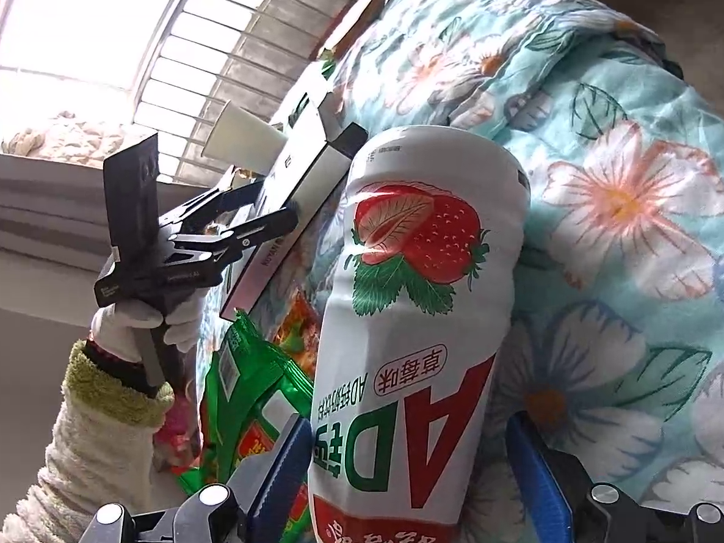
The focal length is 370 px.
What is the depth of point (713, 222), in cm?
9.2
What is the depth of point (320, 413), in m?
0.112
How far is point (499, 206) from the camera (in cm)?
10.7
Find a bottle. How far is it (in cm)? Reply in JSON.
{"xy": [416, 319], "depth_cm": 10.1}
